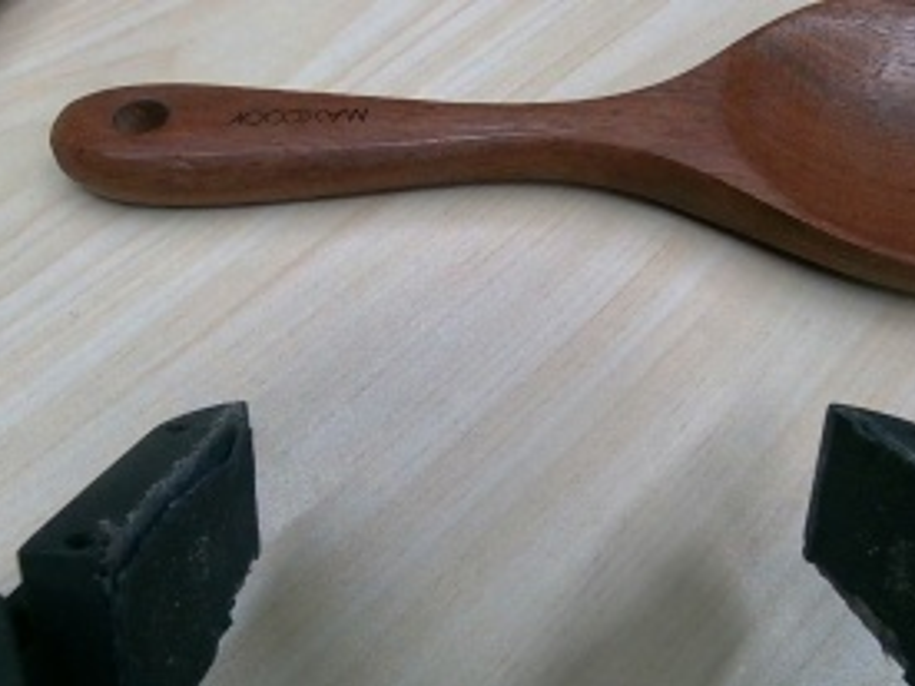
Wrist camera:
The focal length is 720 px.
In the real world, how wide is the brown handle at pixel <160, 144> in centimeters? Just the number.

1.9

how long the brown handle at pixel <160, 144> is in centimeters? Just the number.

10.1

